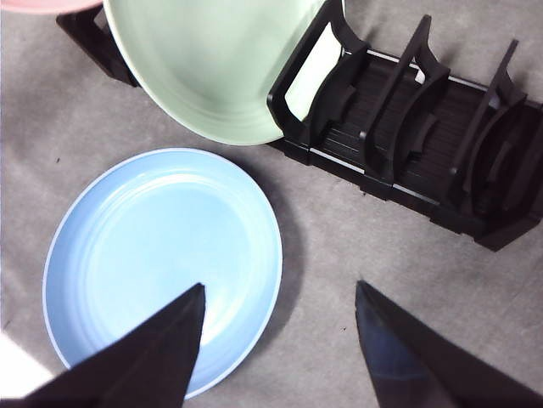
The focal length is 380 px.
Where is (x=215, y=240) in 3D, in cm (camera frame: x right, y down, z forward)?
(-5.3, 3.2, 31.8)

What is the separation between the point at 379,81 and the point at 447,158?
90 mm

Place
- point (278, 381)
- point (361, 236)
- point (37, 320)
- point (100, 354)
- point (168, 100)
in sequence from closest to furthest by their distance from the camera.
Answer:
point (100, 354), point (168, 100), point (278, 381), point (361, 236), point (37, 320)

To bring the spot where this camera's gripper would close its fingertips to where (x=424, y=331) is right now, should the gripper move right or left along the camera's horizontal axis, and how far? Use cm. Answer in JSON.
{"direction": "right", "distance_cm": 3.3}

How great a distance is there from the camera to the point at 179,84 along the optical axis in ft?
0.888

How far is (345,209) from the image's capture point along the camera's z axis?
12.25 inches

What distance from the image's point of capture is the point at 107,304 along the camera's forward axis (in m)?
0.317

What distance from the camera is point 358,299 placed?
113mm

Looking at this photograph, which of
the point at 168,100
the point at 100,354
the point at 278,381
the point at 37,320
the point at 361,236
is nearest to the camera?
the point at 100,354

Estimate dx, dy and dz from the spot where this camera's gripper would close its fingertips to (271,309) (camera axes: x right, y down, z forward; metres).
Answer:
(-0.006, 0.047, 0.151)

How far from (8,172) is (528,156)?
0.461 meters

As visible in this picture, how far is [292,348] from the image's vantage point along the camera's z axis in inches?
11.26

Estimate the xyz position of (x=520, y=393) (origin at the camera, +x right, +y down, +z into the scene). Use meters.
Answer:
(0.041, 0.033, 0.065)

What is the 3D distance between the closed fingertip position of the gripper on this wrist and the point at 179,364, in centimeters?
3.8

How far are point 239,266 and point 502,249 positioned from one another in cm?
19.7

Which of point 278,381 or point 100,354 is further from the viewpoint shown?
point 278,381

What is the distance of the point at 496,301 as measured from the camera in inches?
10.62

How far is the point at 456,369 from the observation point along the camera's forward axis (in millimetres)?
73

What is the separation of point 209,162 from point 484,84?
240 mm

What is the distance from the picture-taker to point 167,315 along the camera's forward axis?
3.87 inches

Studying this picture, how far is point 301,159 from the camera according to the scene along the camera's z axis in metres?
0.327

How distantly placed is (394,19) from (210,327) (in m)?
0.317

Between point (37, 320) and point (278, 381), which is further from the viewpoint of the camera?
point (37, 320)

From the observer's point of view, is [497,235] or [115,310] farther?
[115,310]

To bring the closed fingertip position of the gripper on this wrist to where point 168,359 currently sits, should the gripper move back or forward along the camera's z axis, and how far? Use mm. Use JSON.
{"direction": "back", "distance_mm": 31}

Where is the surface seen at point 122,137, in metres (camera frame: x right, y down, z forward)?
(-0.152, -0.064, 0.375)

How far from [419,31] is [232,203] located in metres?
0.190
